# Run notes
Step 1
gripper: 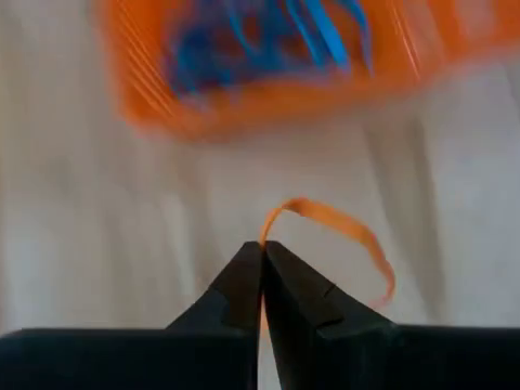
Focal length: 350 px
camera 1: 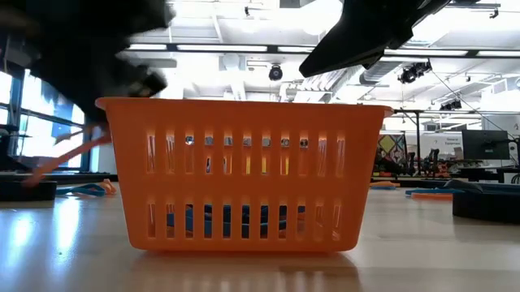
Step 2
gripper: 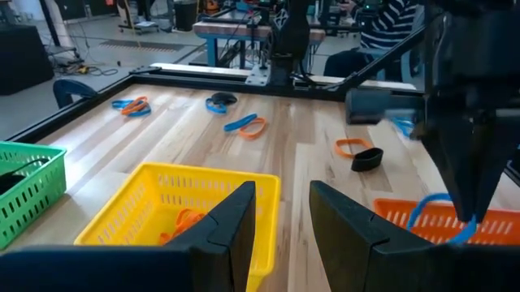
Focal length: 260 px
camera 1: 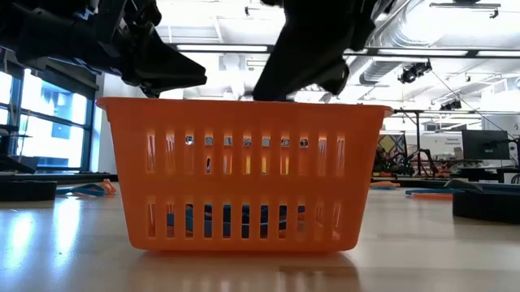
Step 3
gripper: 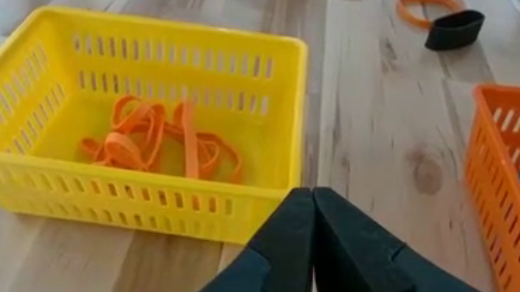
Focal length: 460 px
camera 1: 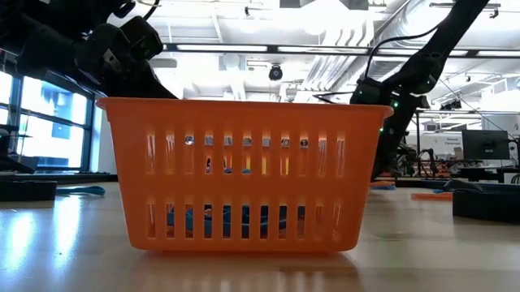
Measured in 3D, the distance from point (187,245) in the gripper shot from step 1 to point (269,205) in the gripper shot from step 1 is 4.3 centimetres.
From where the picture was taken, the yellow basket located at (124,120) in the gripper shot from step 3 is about 24.3 centimetres away.
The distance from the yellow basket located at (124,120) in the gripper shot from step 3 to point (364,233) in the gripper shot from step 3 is 18.8 centimetres.
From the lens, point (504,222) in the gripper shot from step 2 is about 24.6 centimetres away.
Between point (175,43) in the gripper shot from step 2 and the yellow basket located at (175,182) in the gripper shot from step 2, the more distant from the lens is point (175,43) in the gripper shot from step 2.
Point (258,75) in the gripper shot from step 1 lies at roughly 16.6 centimetres from the camera.
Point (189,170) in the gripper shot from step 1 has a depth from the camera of 16.8 centimetres.
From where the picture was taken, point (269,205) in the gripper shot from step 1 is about 16.9 centimetres away.
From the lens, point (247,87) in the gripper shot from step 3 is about 26.9 centimetres away.
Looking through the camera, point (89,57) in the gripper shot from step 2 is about 381.0 centimetres away.
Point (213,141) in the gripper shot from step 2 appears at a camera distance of 43.6 centimetres.
